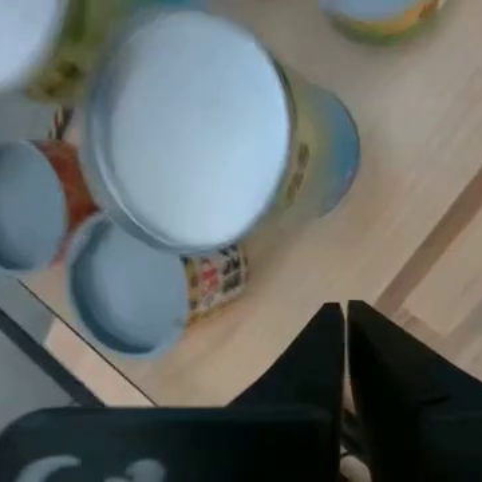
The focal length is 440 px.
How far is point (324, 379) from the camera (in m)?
0.067
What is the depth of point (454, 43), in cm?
18.2
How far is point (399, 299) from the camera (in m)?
0.349
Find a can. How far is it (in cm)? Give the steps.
Pixel: (27, 198)
Edge pixels: (5, 143), (49, 265)
Apparent size = √((49 − 5)² + (265 − 143)²) = 130 px
Physical size ≈ 5.8 cm
Distance from the camera = focal length × physical size ÷ apparent size = 440 × 5.8 ÷ 130 = 19.6 cm
